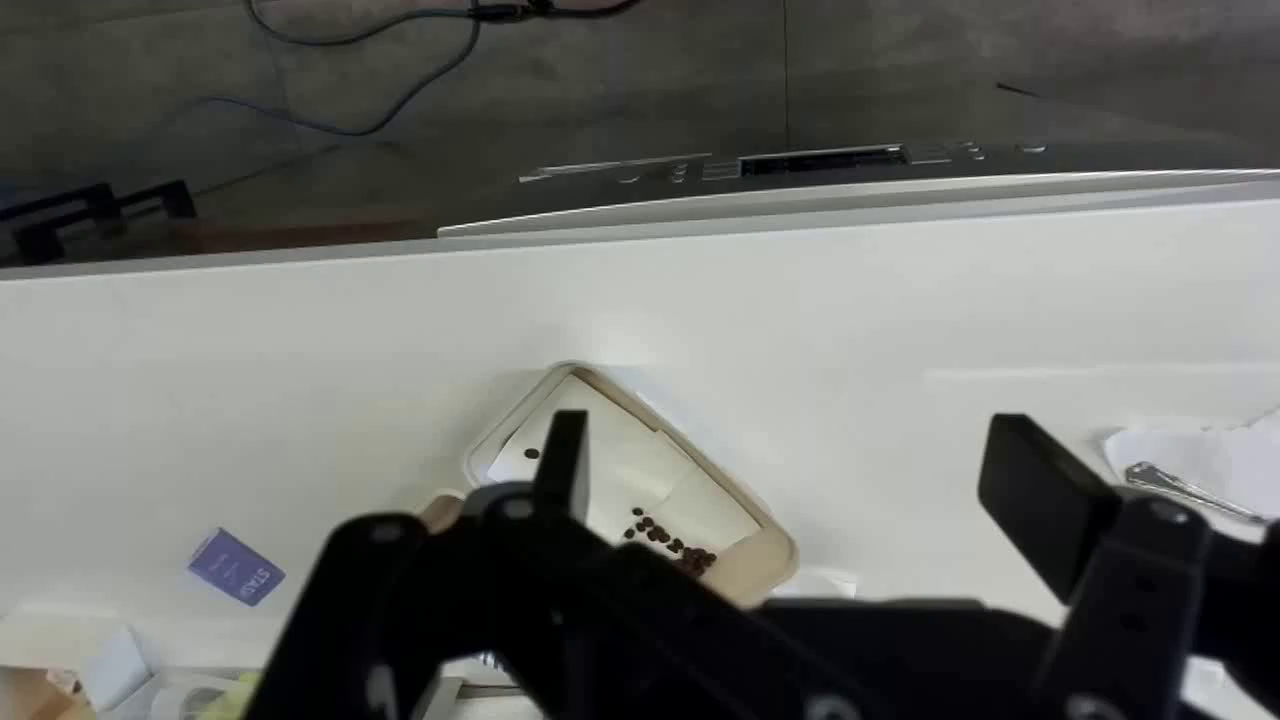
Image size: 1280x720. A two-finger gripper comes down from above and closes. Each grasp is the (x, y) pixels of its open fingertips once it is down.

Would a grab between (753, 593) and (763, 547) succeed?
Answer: No

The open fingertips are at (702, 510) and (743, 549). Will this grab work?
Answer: No

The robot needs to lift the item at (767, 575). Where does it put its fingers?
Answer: [[747, 542], [781, 591]]

